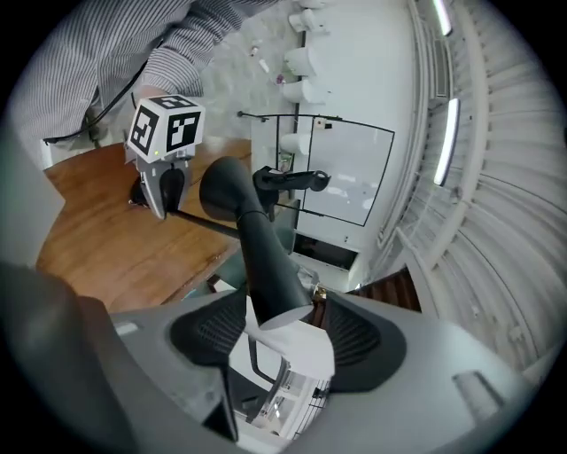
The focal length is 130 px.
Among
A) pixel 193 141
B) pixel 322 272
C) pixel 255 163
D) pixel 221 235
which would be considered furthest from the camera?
pixel 322 272

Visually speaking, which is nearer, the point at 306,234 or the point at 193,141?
the point at 193,141

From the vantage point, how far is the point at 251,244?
12.5cm

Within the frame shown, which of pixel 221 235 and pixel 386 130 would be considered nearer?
pixel 221 235

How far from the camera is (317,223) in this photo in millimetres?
3665

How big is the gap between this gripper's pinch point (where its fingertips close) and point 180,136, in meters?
0.205

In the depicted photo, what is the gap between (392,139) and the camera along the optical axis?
1038mm

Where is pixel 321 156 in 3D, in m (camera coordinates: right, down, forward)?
(0.439, -0.834, 1.476)

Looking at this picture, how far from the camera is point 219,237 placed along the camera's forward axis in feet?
2.264

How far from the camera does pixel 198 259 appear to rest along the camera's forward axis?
0.589 meters

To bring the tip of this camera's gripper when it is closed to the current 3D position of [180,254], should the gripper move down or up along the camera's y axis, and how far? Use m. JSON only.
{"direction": "down", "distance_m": 0.072}

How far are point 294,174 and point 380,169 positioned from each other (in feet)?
3.297

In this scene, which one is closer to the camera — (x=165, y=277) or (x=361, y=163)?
(x=165, y=277)

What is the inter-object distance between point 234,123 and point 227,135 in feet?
0.638

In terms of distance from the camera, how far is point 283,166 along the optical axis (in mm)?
3039

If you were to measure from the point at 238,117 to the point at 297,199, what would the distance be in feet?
8.369

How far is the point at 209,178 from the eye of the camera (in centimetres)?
19.7

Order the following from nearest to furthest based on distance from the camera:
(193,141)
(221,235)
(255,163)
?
(193,141)
(221,235)
(255,163)

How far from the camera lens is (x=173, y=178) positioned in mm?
180

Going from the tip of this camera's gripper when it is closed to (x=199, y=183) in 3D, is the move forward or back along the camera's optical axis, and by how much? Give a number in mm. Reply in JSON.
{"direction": "forward", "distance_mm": 374}

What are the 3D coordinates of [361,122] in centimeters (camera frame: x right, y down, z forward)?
(160.2, -216.1, 216.9)

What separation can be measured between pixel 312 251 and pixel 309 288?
2.054 meters

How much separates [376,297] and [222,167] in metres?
2.743

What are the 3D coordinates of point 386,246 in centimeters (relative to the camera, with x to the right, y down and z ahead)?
(214.3, 44.3, 239.8)

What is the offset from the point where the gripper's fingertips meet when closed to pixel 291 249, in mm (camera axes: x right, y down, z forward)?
(227, 753, 4385)

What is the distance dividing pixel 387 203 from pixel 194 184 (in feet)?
11.673

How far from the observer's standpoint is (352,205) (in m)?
1.626
